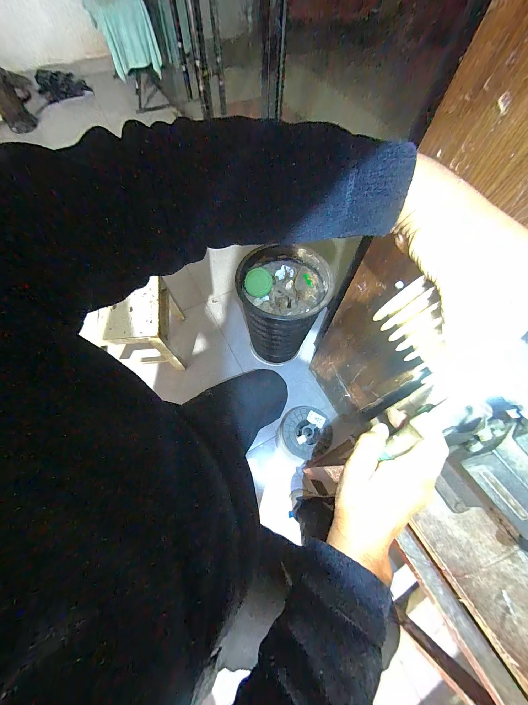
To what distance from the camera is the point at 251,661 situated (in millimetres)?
241

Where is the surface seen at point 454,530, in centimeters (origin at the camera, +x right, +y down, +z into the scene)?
(25.0, 23.3, 32.9)

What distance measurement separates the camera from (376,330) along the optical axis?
704mm

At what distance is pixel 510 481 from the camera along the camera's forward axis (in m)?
0.238

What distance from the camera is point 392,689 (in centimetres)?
79.3

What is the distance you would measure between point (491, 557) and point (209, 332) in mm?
1200

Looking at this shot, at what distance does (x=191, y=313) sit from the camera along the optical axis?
136.7cm

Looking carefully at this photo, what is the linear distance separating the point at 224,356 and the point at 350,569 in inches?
42.03

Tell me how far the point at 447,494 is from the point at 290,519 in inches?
25.20

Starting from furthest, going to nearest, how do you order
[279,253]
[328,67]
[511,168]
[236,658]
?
[279,253], [511,168], [328,67], [236,658]

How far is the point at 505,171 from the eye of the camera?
1.040 feet

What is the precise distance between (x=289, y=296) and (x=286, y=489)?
745mm

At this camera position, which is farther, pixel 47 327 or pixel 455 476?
pixel 455 476

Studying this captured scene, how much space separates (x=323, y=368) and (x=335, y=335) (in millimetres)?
245

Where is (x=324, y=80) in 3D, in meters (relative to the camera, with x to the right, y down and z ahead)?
(0.068, -0.307, 0.283)

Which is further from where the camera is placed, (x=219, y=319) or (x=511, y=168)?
(x=219, y=319)

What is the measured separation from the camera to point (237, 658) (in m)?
0.243

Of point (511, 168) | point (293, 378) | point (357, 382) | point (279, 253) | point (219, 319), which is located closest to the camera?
point (511, 168)

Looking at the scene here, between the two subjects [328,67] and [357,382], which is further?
[357,382]

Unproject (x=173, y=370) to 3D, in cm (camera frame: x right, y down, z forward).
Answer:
(-43.8, 8.9, 121.7)

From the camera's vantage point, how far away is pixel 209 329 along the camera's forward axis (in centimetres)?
132.7

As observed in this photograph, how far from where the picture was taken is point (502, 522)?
33.9 centimetres

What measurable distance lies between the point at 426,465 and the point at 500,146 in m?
0.396
